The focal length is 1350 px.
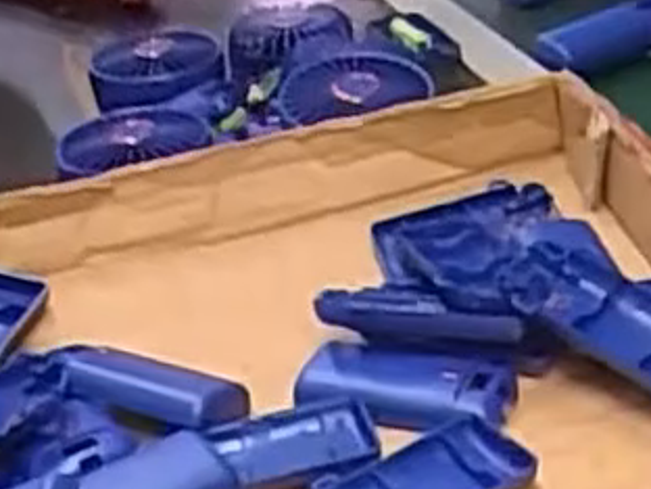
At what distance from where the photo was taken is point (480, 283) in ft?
1.99

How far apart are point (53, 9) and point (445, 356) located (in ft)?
1.93

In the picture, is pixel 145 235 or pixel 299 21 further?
pixel 299 21

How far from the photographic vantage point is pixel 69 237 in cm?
68.8

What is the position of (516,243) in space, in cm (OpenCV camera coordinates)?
(8.8, -0.1, 62.0)

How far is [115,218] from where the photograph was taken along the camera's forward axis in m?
0.69

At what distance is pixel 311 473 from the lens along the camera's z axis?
0.53m

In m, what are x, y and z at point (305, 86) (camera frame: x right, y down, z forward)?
(-0.011, -0.091, 0.776)

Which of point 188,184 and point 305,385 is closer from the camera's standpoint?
point 305,385

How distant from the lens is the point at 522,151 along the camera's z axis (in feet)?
2.31

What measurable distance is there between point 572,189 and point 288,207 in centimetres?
14.9

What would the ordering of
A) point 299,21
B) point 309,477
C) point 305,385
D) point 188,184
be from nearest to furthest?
point 309,477
point 305,385
point 188,184
point 299,21

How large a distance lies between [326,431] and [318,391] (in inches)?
0.83

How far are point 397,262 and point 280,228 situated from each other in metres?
0.07

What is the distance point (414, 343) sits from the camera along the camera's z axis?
0.59 m

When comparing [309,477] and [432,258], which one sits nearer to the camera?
[309,477]

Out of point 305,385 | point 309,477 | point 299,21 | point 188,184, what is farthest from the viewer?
point 299,21

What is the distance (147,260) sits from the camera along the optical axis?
701 millimetres

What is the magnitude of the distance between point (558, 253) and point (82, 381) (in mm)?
212

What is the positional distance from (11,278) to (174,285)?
0.276ft

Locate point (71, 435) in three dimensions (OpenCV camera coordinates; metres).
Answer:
(-0.101, 0.077, 0.554)

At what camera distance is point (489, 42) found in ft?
2.94

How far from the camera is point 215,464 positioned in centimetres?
52.2
